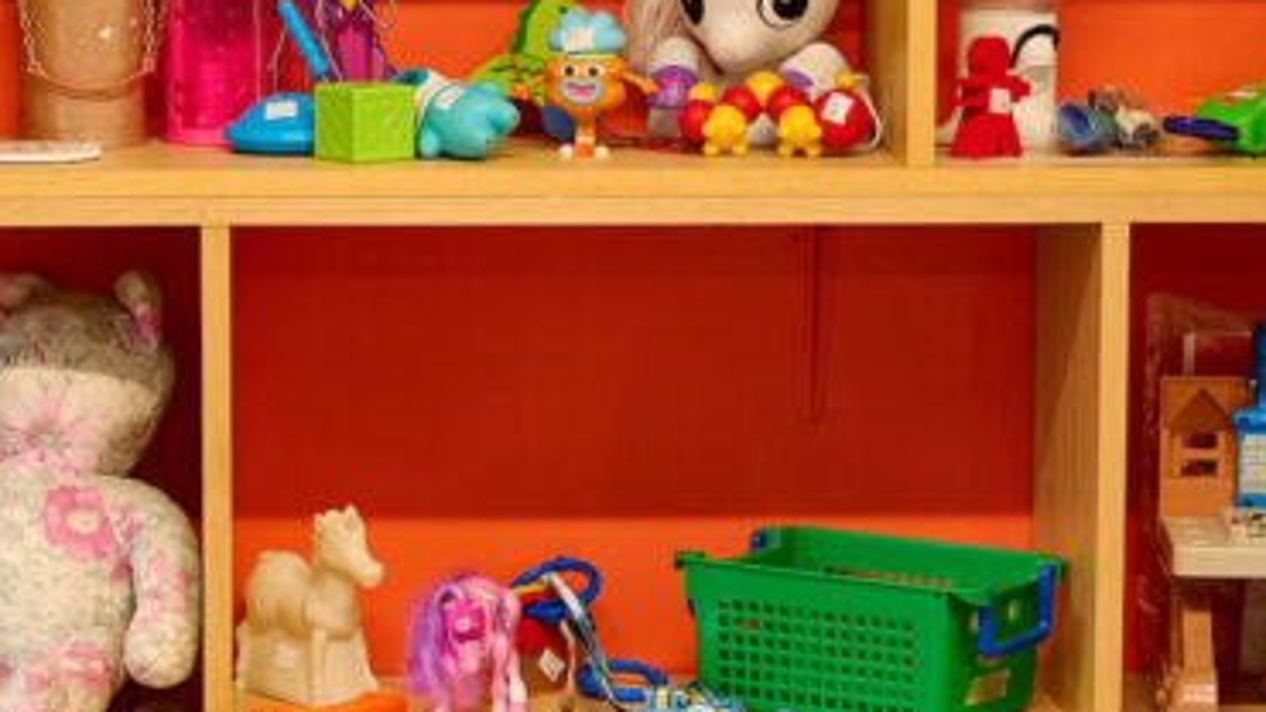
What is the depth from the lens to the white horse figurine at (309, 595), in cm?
326.8
